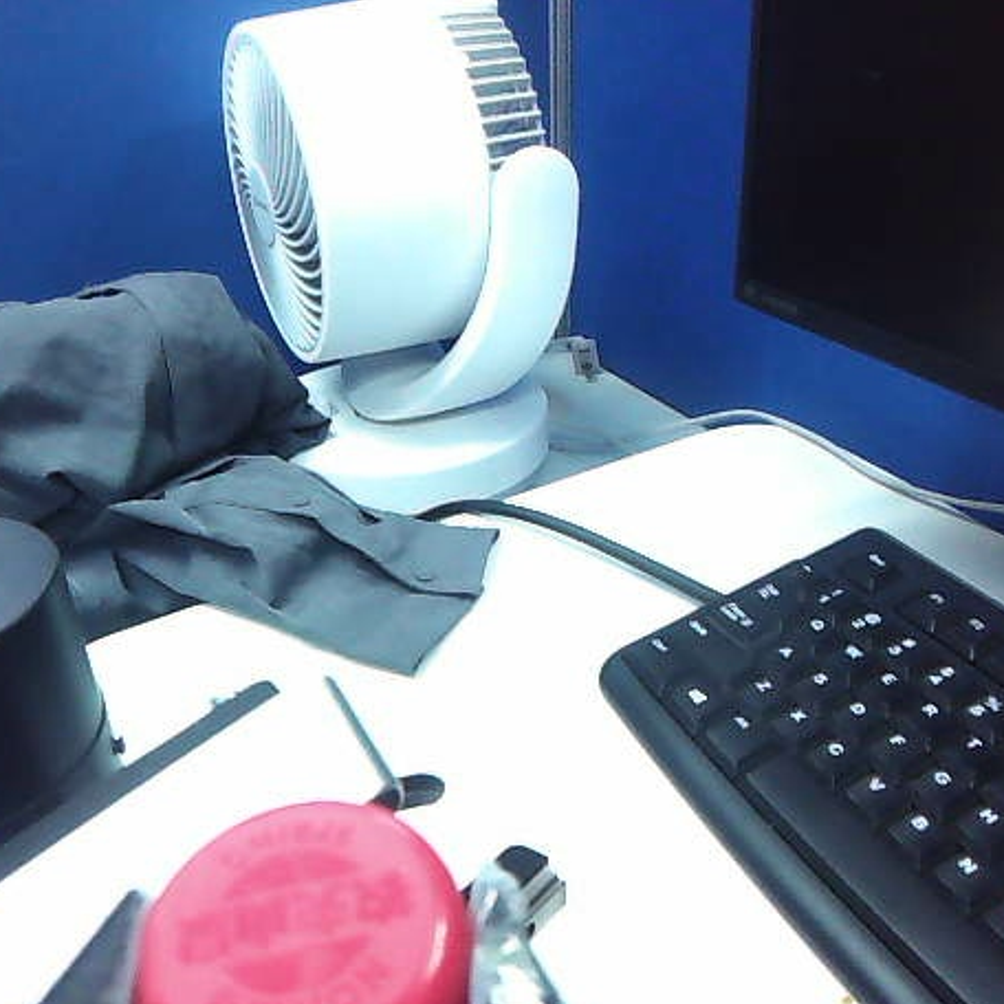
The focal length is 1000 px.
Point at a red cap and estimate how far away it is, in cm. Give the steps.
Location: (304, 932)
Edges: (139, 928), (474, 928)
Size in the image = 474 - 139 = 335 px
Physical size ~ 2.9 cm
Depth = focal length * physical size / size in the image = 1000 * 2.9 / 335 = 8.7 cm
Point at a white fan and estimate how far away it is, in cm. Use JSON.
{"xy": [393, 216], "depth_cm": 52.9}
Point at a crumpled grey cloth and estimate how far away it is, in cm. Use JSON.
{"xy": [104, 439], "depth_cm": 50.5}
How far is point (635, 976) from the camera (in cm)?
32.7
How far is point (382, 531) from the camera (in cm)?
51.9
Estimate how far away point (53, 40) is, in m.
0.589
